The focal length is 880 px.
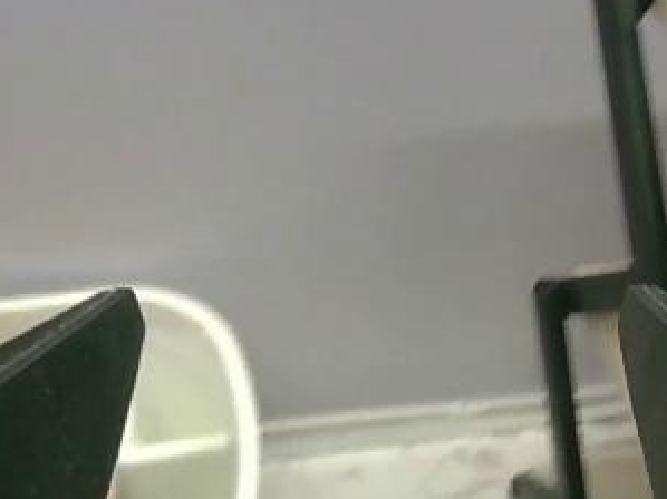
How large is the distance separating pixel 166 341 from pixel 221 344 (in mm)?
62

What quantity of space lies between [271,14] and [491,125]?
173 millimetres

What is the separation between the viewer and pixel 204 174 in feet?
1.963

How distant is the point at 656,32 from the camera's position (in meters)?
0.565

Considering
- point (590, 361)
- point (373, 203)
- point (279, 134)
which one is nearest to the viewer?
point (279, 134)

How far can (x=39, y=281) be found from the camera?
636mm

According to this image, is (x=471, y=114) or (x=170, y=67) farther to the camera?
(x=471, y=114)

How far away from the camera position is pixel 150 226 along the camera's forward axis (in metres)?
0.618

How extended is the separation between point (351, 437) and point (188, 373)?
17.1cm

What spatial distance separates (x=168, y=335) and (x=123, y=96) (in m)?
0.175

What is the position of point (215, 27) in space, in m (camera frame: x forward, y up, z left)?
(0.535, 0.136, 0.072)

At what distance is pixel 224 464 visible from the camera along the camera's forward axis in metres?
0.601

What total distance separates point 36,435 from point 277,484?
2.001ft

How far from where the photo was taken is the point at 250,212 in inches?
24.45

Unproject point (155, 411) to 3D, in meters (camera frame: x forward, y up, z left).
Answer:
(0.643, -0.114, 0.126)

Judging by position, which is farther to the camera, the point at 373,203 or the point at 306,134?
the point at 373,203

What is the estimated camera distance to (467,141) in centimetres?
60.6

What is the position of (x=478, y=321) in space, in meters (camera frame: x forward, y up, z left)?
(0.713, -0.059, -0.119)

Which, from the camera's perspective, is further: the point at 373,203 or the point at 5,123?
the point at 373,203

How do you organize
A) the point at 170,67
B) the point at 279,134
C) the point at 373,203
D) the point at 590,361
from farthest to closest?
the point at 590,361, the point at 373,203, the point at 279,134, the point at 170,67

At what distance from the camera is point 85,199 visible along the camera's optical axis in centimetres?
59.9

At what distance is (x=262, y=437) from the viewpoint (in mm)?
739

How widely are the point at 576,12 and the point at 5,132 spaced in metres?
0.373
